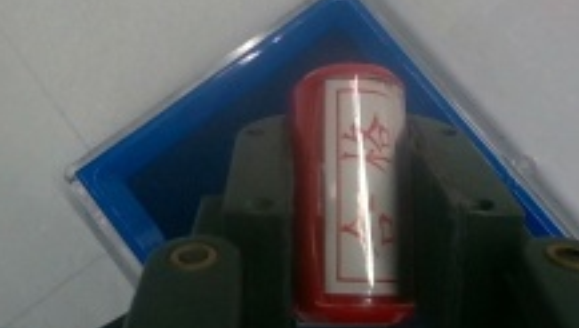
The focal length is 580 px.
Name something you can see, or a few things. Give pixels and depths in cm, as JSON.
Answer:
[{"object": "red stamp", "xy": [348, 196], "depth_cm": 9.4}]

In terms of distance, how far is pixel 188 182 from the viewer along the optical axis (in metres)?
0.137

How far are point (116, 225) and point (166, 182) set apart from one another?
0.015 m

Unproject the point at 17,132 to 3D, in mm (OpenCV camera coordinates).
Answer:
(-71, -8, 151)

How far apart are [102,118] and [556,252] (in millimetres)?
118

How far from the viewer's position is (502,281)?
0.249ft

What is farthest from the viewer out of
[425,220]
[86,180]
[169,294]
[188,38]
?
[188,38]

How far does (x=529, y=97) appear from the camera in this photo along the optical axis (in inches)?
6.54

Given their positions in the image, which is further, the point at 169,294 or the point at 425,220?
the point at 425,220

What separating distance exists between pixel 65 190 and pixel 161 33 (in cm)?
4.9

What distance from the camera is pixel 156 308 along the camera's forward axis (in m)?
0.063

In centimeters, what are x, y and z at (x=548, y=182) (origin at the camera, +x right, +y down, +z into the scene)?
(7.2, 0.5, 16.2)

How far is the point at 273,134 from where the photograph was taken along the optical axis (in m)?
0.104

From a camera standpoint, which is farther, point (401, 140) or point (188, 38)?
point (188, 38)

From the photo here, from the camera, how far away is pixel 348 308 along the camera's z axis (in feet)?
0.299

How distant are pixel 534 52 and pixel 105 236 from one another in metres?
0.131

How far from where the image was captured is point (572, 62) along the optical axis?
0.169 metres

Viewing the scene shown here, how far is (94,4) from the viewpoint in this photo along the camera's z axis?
0.160 meters
